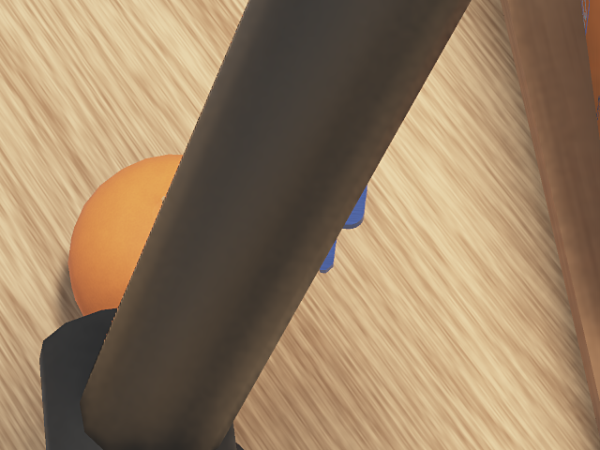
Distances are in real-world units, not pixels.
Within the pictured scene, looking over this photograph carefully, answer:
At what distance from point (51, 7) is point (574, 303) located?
243 millimetres

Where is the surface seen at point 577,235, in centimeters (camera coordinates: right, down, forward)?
(10.0, 0.4, 82.8)

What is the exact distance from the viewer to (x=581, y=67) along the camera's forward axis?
2.831 feet

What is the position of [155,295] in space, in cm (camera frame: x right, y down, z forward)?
(-3.8, 1.9, 60.3)

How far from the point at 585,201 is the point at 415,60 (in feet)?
1.14

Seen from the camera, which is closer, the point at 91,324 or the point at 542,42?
the point at 91,324

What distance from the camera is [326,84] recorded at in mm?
501

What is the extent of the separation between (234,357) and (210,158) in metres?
0.08

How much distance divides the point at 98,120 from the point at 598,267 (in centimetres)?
20.2

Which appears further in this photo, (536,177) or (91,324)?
(536,177)

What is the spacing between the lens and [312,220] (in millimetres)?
552

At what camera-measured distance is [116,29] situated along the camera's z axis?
0.90m

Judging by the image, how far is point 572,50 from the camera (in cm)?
86.7

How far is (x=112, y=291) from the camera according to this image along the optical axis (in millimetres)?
779

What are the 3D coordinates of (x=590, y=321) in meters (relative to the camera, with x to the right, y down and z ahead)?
(0.103, 0.034, 0.812)

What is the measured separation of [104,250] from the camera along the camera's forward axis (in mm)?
780

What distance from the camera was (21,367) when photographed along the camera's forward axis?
83.1cm

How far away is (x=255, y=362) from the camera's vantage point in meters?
0.62

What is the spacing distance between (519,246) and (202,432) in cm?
22.7

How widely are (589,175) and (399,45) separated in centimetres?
36.3
